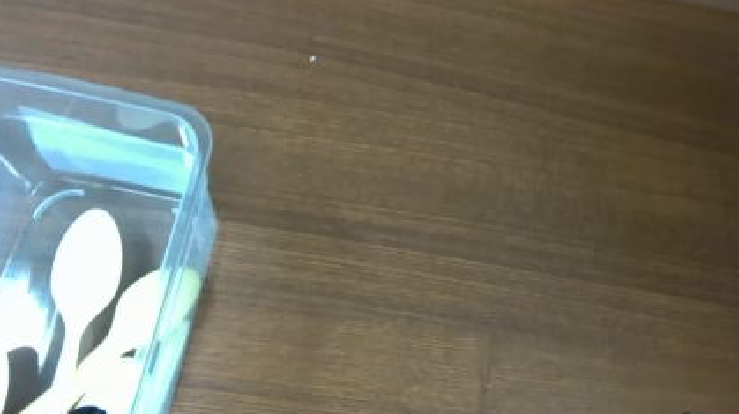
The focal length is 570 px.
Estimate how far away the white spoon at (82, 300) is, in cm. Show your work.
Physical size ~ 3.0 cm
Edges: (53, 300), (109, 301)
Size in the image = sqrt((109 - 53)**2 + (301 - 300)**2) = 56 px
Distance = focal length * physical size / size in the image = 570 * 3.0 / 56 = 30.5 cm
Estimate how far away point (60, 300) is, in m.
0.31
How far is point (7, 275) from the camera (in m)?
0.32
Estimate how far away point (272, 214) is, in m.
0.36
